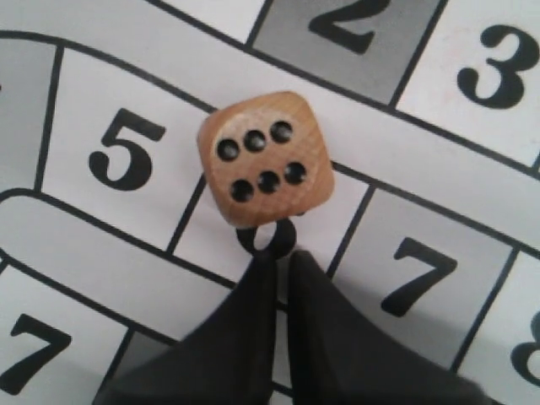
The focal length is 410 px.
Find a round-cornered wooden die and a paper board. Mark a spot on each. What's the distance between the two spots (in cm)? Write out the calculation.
Round-cornered wooden die: at (266, 161), depth ≈ 9.5 cm
Paper board: at (102, 254), depth ≈ 12.7 cm
Gap across the image ≈ 5.6 cm
Depth gap = 12.7 - 9.5 = 3.2 cm
Total distance = sqrt(gap across the image^2 + depth gap^2) = sqrt(5.6^2 + 3.2^2) = 6.4 cm
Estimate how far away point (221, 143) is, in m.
0.097
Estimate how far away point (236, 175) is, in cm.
9.5
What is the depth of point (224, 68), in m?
0.124
